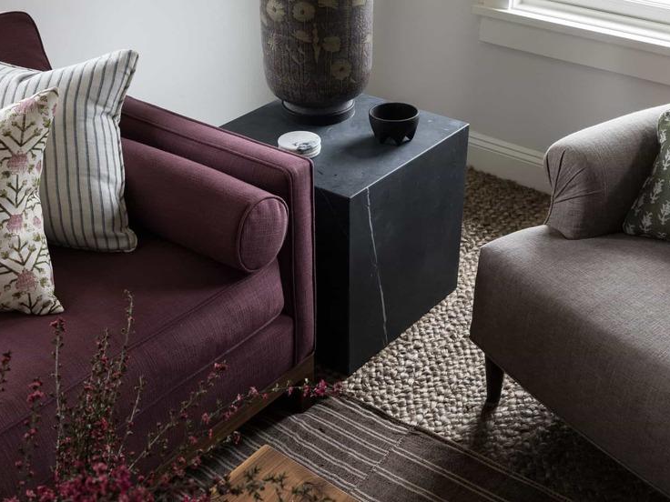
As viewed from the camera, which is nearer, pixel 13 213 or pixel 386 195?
pixel 13 213

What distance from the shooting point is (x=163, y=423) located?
1564mm

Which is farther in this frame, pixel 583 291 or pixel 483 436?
pixel 483 436

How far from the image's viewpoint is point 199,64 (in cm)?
270

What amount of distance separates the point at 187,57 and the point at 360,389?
127 cm

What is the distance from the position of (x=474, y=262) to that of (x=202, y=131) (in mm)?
1023

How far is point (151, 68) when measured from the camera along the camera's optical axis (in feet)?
8.39

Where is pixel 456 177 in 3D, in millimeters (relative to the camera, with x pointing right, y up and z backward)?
(313, 189, -2118)

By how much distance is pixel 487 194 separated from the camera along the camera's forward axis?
2.85m

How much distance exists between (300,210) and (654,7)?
1.44 meters

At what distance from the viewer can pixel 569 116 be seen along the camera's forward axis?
272 cm

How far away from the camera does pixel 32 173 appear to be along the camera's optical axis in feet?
4.96

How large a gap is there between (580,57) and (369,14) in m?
0.91

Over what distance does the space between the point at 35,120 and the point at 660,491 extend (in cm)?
132

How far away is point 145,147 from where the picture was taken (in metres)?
1.75

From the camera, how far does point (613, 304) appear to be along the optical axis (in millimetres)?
1559

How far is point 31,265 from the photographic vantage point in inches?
59.3

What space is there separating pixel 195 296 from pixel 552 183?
82 centimetres

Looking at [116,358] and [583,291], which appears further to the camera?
[583,291]

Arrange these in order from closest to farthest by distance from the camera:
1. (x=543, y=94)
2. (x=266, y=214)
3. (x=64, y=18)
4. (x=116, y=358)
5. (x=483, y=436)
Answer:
(x=116, y=358) < (x=266, y=214) < (x=483, y=436) < (x=64, y=18) < (x=543, y=94)

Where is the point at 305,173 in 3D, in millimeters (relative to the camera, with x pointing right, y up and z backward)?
(-60, 159, -1675)

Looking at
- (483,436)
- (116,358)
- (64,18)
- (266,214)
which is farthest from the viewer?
(64,18)

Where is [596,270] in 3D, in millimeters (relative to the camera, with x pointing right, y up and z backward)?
(526, -39, -1651)
